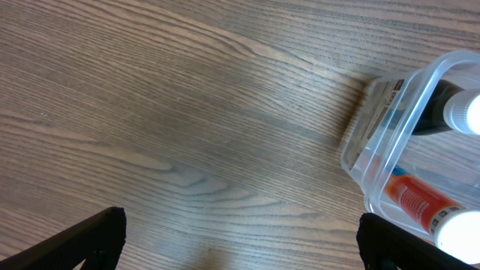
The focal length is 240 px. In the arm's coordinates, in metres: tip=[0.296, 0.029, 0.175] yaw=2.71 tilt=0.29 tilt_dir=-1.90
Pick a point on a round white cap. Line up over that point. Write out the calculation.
Round white cap: pixel (462, 106)
Spot straight below the gripper: (244, 137)
Error right in the picture ≈ 0.141 m
Error up in the picture ≈ 0.044 m
Picture right, in the arm's axes = (cos(yaw), sin(yaw)) = (cos(2.71), sin(2.71)) = (-0.908, 0.418)
Picture up, in the arm's axes = (-sin(yaw), cos(yaw)) = (-0.418, -0.908)
Move = error right × picture right + error up × picture up = 0.141 × (-0.908, 0.418) + 0.044 × (-0.418, -0.908) = (-0.146, 0.019) m
New position = tip + move = (0.296, 0.029) + (-0.146, 0.019) = (0.150, 0.048) m
Length of the move = √((-0.146)² + 0.019²) = 0.147 m
Lined up already (within 0.02 m)? 0.147 ≥ 0.02, so no
